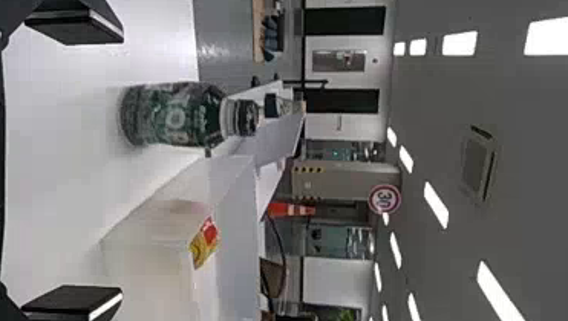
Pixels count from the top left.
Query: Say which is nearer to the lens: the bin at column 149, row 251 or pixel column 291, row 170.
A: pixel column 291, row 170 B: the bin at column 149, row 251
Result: B
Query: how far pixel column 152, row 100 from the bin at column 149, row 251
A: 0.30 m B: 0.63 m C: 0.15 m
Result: C
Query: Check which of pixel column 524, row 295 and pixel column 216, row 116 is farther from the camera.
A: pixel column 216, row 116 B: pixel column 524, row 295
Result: B
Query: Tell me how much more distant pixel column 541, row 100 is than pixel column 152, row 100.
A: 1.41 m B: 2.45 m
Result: B
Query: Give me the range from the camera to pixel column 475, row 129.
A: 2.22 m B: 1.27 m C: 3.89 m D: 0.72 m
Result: C
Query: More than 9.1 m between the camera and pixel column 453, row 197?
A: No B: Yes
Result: A
